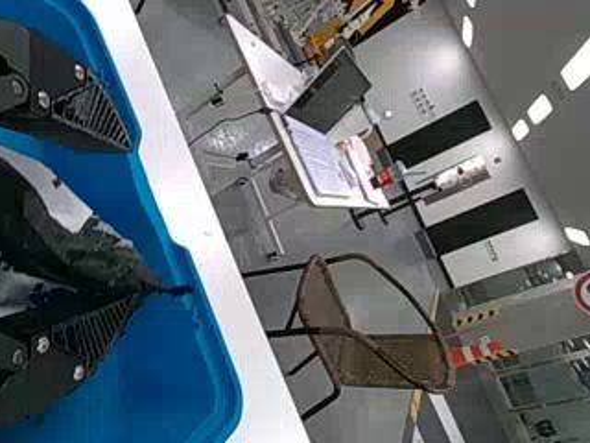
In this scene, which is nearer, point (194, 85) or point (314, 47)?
point (194, 85)

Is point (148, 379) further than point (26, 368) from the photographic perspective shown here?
Yes

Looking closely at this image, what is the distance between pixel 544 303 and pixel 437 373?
6.562 m

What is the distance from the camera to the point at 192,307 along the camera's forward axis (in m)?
0.258

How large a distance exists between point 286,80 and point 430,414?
12.013 ft

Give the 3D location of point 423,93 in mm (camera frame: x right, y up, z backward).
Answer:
(2553, 2575, -8219)

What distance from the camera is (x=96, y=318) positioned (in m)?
0.148

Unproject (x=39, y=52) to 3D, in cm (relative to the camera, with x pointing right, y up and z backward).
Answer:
(-8.3, 5.5, -12.4)

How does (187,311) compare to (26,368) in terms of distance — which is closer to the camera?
(26,368)

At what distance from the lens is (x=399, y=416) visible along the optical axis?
3.129 metres

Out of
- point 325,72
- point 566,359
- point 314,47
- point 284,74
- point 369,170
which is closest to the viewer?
point 325,72

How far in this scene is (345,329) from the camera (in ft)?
4.058

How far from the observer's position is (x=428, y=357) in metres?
1.532

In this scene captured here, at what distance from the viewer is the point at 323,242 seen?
3447mm

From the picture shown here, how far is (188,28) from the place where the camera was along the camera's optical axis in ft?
8.536

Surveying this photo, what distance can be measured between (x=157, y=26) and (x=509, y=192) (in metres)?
8.340

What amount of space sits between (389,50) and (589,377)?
735.5 cm

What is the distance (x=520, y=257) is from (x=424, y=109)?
376.1cm

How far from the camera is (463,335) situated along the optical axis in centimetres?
732.7

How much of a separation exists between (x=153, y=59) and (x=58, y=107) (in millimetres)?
2180

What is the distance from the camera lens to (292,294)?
2355 mm

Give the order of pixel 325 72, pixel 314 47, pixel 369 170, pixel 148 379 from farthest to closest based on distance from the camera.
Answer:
1. pixel 314 47
2. pixel 369 170
3. pixel 325 72
4. pixel 148 379

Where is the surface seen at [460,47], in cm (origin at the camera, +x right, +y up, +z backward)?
(313.1, 333.0, -784.3)
